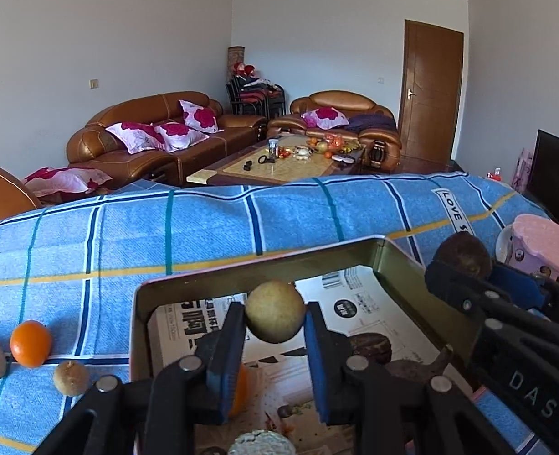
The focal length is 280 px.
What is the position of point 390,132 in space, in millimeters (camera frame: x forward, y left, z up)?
(2895, -1268, 1094)

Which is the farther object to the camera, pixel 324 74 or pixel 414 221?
pixel 324 74

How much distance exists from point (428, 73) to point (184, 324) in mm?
4405

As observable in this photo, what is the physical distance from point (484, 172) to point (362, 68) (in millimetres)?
2201

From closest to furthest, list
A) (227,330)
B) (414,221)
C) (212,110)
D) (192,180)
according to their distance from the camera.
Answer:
(227,330) < (414,221) < (192,180) < (212,110)

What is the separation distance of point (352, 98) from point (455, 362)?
379.8 centimetres

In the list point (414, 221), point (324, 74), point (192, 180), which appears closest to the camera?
point (414, 221)

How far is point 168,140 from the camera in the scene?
2.140 m

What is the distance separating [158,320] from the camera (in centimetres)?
18.1

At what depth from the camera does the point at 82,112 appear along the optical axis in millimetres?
1885

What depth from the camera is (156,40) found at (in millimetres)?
2430

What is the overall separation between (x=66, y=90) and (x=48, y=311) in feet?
8.284

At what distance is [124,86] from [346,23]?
3.109 meters

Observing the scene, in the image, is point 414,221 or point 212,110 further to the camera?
point 212,110

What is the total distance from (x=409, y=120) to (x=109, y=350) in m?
4.348

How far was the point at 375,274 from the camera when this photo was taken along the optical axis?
0.245 metres

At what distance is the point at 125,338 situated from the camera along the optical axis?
0.178m

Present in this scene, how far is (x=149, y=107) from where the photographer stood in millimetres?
2366

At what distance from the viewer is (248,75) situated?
11.671 ft

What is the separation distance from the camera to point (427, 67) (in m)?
3.144

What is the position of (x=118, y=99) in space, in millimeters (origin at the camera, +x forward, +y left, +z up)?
(2232, 1586, 1297)

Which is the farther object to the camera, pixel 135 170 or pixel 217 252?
pixel 135 170

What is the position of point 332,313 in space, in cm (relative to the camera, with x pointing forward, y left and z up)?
(21.1, -4.2, -6.7)
